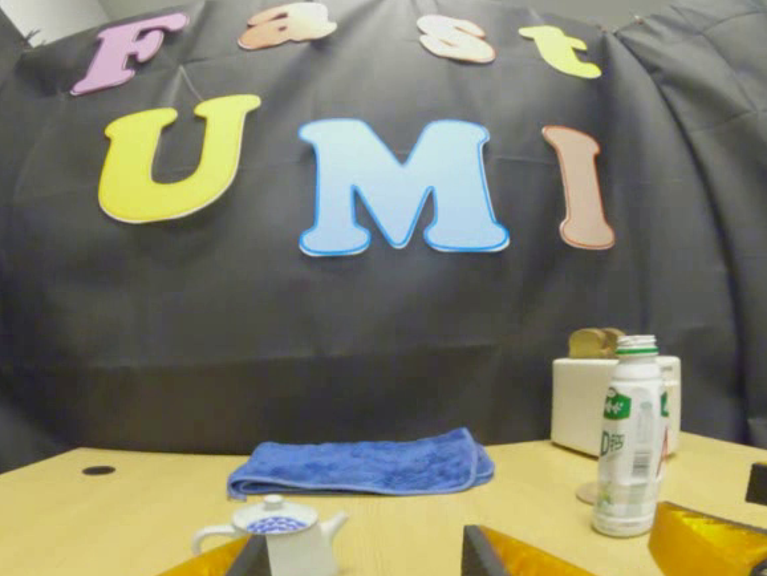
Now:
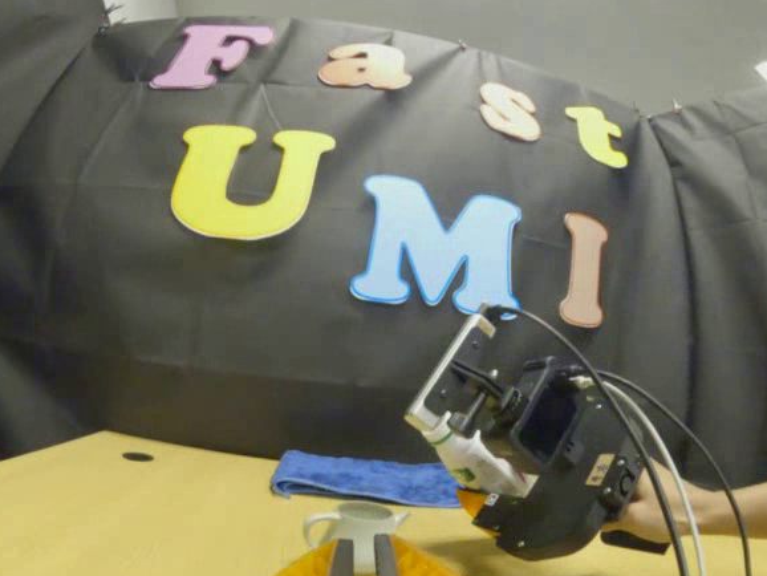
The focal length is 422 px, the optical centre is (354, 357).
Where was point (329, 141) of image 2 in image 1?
[254, 100]
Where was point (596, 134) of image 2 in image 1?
[559, 49]
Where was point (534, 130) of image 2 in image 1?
[486, 52]
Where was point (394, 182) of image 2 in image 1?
[333, 125]
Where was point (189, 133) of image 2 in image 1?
[110, 127]
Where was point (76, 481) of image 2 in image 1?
[21, 502]
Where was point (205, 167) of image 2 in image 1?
[127, 156]
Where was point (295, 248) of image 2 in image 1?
[233, 217]
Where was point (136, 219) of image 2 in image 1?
[68, 223]
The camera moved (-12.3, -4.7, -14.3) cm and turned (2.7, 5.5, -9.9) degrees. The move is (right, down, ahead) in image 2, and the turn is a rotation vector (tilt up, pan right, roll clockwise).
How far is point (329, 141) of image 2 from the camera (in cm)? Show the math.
Match in image 1: (254, 100)
Lens distortion: too large to triangulate
Estimated depth ~ 93.4 cm
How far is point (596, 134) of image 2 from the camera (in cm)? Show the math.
Match in image 1: (559, 49)
Lens distortion: too large to triangulate
Estimated depth ~ 108.2 cm
